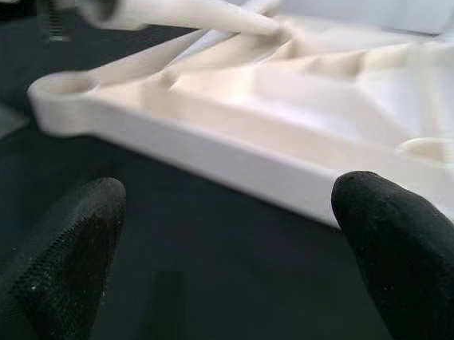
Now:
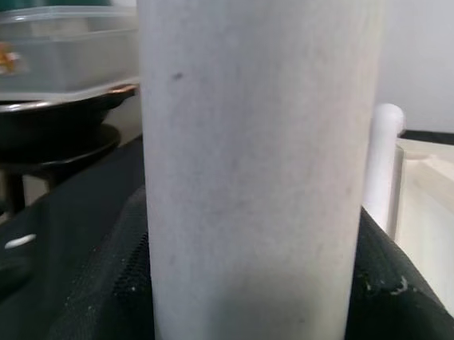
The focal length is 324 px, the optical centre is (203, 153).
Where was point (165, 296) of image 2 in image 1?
out of view
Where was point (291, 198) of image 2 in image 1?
out of view
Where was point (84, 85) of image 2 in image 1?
out of view
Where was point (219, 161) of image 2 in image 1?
out of view
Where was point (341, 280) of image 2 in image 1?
out of view
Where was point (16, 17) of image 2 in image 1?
out of view
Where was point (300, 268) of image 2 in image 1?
out of view
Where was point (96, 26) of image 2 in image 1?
out of view
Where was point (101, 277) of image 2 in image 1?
on the gripper
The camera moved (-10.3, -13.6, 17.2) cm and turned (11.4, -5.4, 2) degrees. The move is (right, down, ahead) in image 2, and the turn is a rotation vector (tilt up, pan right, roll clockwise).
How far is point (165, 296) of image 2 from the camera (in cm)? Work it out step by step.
Same point in image 1: out of view, so can't triangulate
Depth ~ 5.9 cm
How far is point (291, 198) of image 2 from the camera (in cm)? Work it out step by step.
Same point in image 1: out of view, so can't triangulate
Depth ~ 5.2 cm
